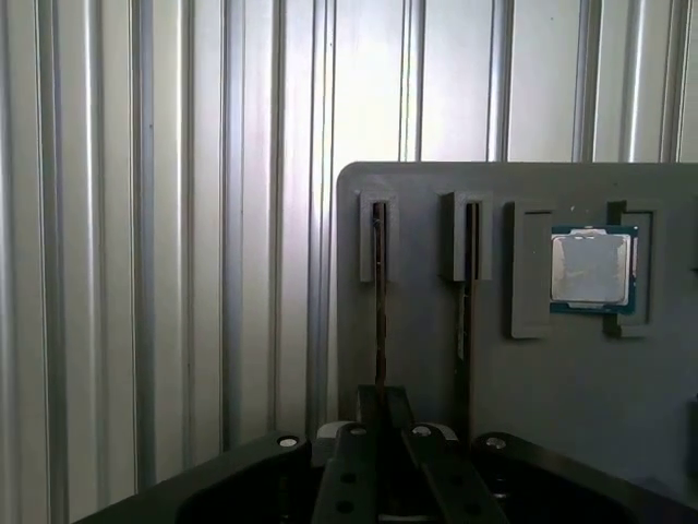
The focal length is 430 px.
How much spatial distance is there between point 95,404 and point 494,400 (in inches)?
7.15

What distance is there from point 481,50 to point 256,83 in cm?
10.0

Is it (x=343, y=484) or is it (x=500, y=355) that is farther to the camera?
(x=500, y=355)

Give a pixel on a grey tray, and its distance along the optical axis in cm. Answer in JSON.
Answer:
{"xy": [567, 394], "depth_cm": 19.3}

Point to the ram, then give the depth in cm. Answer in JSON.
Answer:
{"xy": [378, 288], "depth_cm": 17.8}

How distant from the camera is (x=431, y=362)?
0.625ft

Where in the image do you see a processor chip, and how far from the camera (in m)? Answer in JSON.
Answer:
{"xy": [591, 270], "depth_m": 0.181}

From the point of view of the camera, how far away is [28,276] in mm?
192

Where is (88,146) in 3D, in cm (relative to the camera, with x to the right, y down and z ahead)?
(-11.5, -5.3, 18.8)

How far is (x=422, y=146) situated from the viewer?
0.624ft

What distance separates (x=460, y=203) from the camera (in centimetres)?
16.9

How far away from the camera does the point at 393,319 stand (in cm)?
18.8

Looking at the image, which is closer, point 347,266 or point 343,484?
point 343,484

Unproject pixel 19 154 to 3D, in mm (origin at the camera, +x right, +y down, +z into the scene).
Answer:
(-146, -49, 188)

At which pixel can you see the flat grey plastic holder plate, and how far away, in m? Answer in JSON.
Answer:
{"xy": [545, 382], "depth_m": 0.193}

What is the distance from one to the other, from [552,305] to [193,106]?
0.589ft

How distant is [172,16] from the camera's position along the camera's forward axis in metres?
0.185

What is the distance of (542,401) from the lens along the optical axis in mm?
193

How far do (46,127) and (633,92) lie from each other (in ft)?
0.856

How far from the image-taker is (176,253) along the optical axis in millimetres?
192
